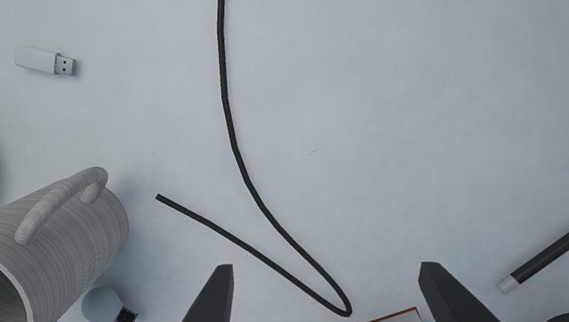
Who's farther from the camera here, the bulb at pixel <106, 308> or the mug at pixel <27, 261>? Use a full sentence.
Checking the bulb at pixel <106, 308> against the mug at pixel <27, 261>, the farther from the camera turns out to be the bulb.
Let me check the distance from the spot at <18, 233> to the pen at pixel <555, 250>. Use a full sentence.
A string stretched from the spot at <18, 233> to the pen at pixel <555, 250> would measure 35.2 cm.
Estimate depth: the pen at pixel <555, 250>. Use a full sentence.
The pen at pixel <555, 250> lies at roughly 28.7 cm from the camera.
